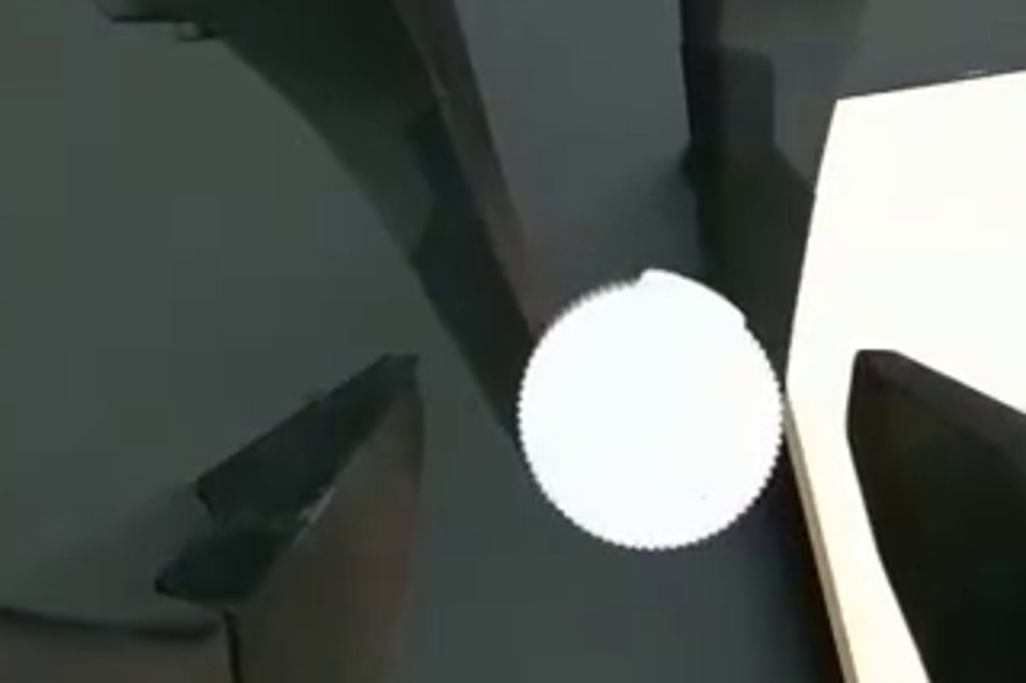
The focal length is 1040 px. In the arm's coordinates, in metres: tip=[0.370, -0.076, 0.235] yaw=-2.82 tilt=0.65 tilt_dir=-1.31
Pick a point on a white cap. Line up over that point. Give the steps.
White cap: pixel (652, 412)
Spot straight below the gripper: (634, 390)
Offset right in the image: about 0.001 m
Offset up in the image: about -0.003 m
Image right, in the arm's axes = (cos(yaw), sin(yaw)) = (cos(-2.82), sin(-2.82)) = (-0.949, -0.316)
Image up, in the arm's axes = (-sin(yaw), cos(yaw)) = (0.316, -0.949)
Move = offset right * image right + offset up * image up = 0.001 * (-0.949, -0.316) + (-0.003) * (0.316, -0.949) = (-0.002, 0.003) m
New position = tip + move = (0.370, -0.076) + (-0.002, 0.003) = (0.368, -0.073) m
Length of the move = sqrt((-0.002)^2 + 0.003^2) = 0.004 m
Lined up before moving (within 0.02 m)? 0.004 < 0.02, so yes
